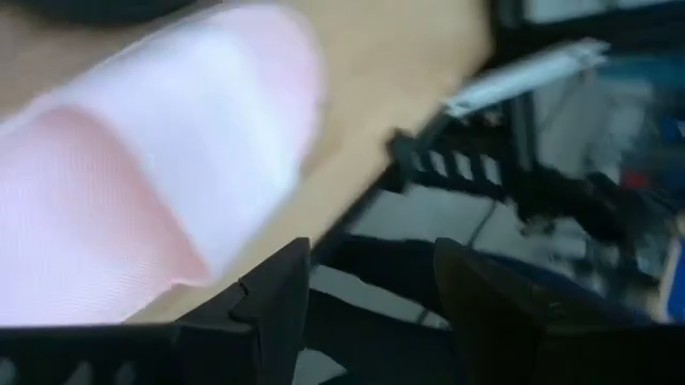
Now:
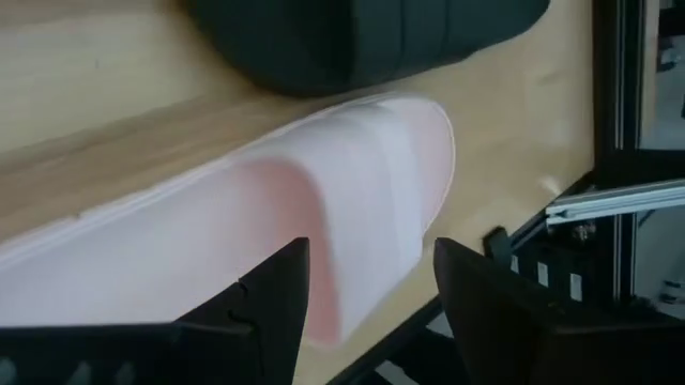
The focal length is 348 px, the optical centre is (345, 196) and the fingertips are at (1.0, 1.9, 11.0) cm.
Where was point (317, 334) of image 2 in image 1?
[185, 274]
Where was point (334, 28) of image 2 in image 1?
out of view
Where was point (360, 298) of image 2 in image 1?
[220, 237]
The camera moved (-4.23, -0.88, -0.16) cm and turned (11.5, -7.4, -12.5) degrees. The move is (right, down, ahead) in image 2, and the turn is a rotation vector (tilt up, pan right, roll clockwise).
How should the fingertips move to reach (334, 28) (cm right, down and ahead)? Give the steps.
Same point in image 1: out of view, so can't triangulate
Depth by eye ≈ 14.6 cm
Right of the camera = (x - centre x) · depth / focal length = (334 - 345) · 14.6 / 348 = -0.5 cm
Down from the camera = (y - centre y) · depth / focal length = (28 - 196) · 14.6 / 348 = -7.0 cm
From the fingertips = (right, down, depth) - fingertips = (-0.5, -7.0, 14.6) - (1.0, 1.9, 11.0) = (-1.5, -8.9, 3.6) cm
Between the fingers? no
